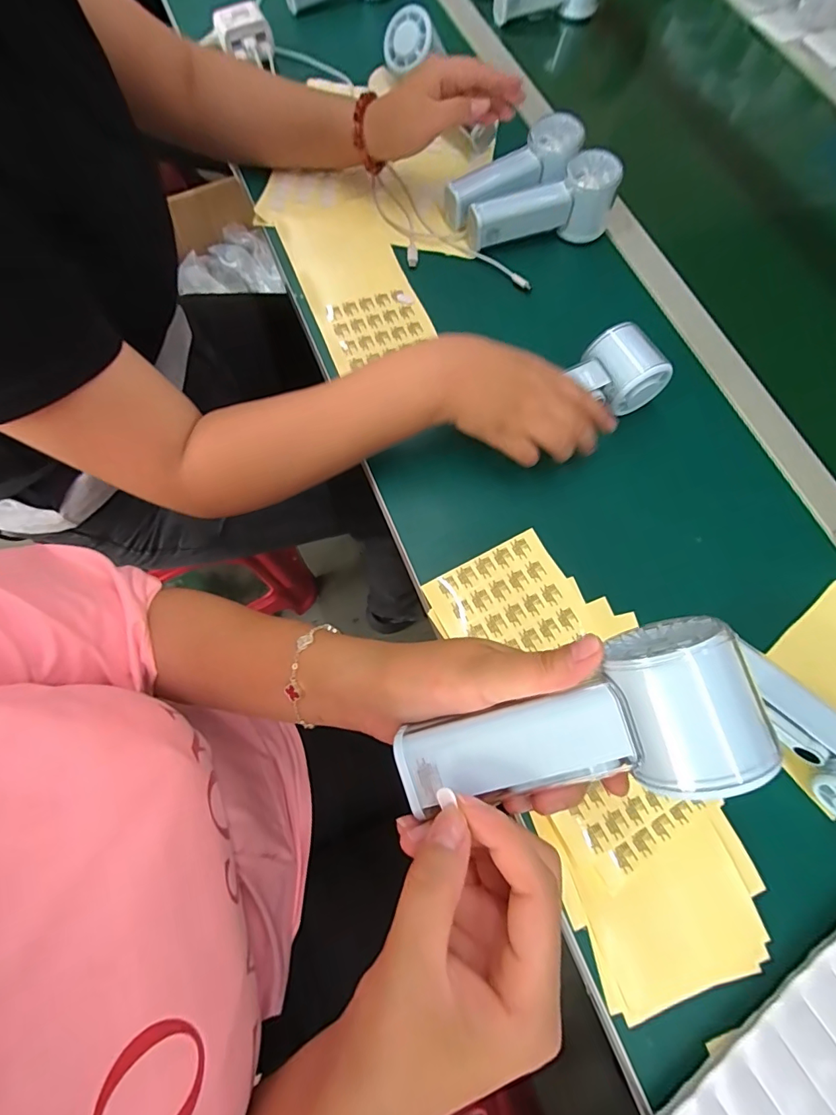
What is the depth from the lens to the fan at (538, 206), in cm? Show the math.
Edge pixels: (469, 244), (622, 169)
Actual span parallel to the image plane ≈ 17.6 cm
Span in the image = √((622 − 469)² + (244 − 169)²) = 170 px
Focal length ≈ 460 px
Distance = focal length × actual span / span in the image = 460 × 17.6 / 170 = 47.6 cm
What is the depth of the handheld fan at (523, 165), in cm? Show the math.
Edge pixels: (446, 221), (583, 126)
Actual span parallel to the image plane ≈ 17.5 cm
Span in the image = √((583 − 446)² + (221 − 126)²) = 167 px
Distance = focal length × actual span / span in the image = 460 × 17.5 / 167 = 48.2 cm
